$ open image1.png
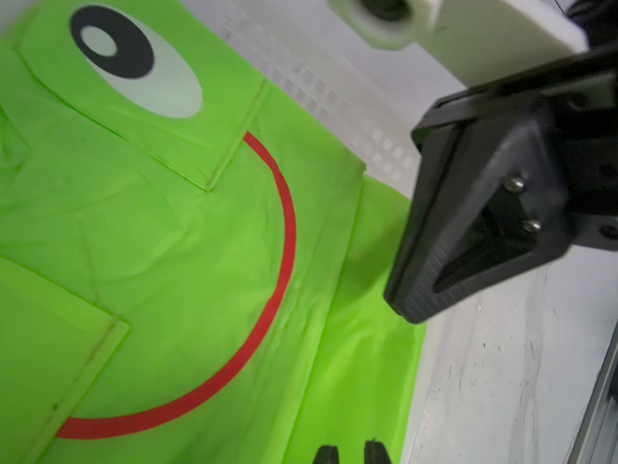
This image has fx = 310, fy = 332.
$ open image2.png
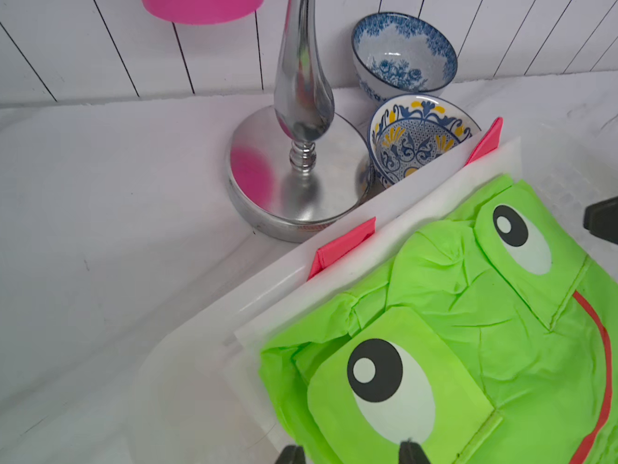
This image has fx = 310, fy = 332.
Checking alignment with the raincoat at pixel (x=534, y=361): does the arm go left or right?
Right for the raincoat at pixel (x=534, y=361).
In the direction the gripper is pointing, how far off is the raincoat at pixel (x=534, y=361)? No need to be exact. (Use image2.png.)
Around 8 centimetres forward.
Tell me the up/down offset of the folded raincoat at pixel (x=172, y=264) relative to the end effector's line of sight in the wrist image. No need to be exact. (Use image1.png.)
Estimate: 2 centimetres up.
